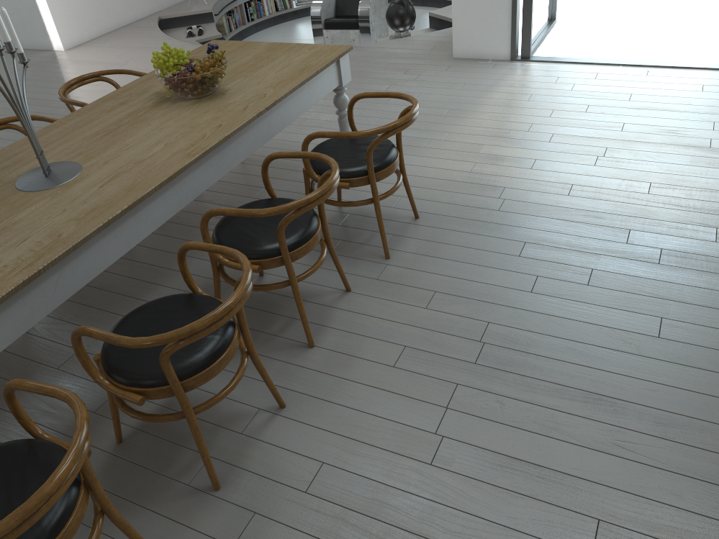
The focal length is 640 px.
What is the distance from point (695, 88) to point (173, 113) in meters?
3.71

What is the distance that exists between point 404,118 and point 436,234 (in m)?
0.75

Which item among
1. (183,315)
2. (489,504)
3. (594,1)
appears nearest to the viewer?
(489,504)

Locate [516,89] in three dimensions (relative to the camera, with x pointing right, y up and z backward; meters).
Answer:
(1.22, 1.40, -4.93)

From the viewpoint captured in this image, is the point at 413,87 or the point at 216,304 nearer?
the point at 216,304

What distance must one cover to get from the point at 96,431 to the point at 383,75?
157 inches

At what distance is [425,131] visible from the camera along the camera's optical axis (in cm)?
449

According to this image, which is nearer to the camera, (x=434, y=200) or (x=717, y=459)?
(x=717, y=459)

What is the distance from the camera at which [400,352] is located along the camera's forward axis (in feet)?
8.92

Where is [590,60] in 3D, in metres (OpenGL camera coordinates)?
(1.92, 1.74, -5.24)

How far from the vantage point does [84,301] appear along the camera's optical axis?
3265 millimetres

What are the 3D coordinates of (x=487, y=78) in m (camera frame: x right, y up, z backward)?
(1.05, 1.57, -5.20)

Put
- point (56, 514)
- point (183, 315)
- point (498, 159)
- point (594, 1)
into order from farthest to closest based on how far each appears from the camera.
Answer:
1. point (594, 1)
2. point (498, 159)
3. point (183, 315)
4. point (56, 514)

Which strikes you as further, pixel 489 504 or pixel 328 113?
pixel 328 113

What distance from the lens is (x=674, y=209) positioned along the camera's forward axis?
11.0 feet

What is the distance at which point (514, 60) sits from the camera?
546 cm

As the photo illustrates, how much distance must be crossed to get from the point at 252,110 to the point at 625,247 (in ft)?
6.33

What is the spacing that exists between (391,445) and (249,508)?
54 cm

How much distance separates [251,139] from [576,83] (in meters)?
3.02

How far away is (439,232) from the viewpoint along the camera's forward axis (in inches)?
135

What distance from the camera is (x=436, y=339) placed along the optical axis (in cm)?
276

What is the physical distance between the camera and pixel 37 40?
24.4ft

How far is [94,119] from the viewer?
10.3 feet
